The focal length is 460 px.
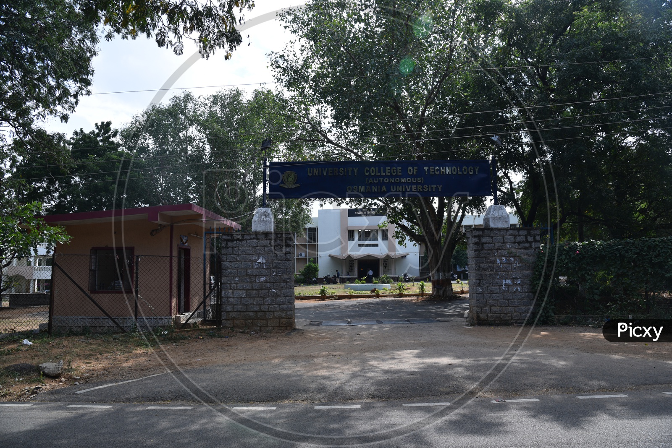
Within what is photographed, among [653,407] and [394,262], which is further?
[394,262]

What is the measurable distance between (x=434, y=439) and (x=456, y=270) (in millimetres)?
52177

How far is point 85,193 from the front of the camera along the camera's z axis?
29047 mm

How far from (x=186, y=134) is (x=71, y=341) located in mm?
22382

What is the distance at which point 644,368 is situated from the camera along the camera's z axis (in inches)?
279

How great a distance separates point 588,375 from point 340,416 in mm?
3906

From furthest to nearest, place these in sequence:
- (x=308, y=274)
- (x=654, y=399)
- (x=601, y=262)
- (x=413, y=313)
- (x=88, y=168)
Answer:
(x=308, y=274) → (x=88, y=168) → (x=413, y=313) → (x=601, y=262) → (x=654, y=399)

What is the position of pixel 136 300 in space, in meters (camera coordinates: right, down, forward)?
(-5.25, 2.02, 12.06)

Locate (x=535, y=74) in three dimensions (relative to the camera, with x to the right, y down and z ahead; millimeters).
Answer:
(7913, -5929, 18172)

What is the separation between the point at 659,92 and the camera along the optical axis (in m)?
15.2

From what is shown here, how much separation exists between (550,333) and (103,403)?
948cm

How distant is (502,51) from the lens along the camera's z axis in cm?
1856

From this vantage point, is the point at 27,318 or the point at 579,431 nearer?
the point at 579,431

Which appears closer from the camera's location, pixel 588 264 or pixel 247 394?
pixel 247 394

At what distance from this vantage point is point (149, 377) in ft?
23.9

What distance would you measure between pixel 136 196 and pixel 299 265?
2266 centimetres

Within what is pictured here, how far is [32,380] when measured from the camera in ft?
23.4

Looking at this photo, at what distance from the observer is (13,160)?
57.4 feet

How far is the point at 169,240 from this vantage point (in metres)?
13.2

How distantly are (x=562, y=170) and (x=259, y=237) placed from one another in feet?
38.8

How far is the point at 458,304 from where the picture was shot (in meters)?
20.1

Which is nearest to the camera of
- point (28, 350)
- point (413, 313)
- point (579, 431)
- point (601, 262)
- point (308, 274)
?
point (579, 431)

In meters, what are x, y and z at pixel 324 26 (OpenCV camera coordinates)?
(-0.47, -8.27, 19.14)
